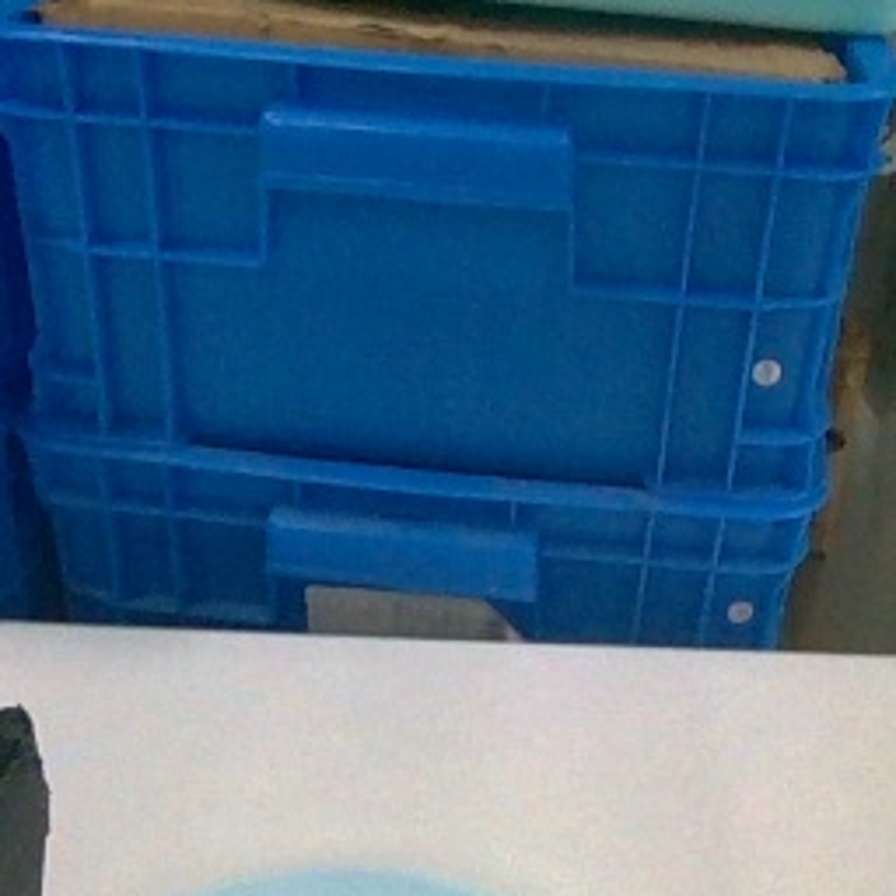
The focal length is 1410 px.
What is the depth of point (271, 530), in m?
0.536
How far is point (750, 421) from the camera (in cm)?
52.2
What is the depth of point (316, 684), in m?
0.504
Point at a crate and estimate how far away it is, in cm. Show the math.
Position in the image: (169, 533)
Endpoints: (55, 526), (792, 575)
Size in pixels = sqrt((792 - 55)^2 + (575 - 526)^2) = 739 px
Actual size: about 29.3 cm
Depth = focal length * actual size / size in pixels = 1410 * 29.3 / 739 = 55.9 cm
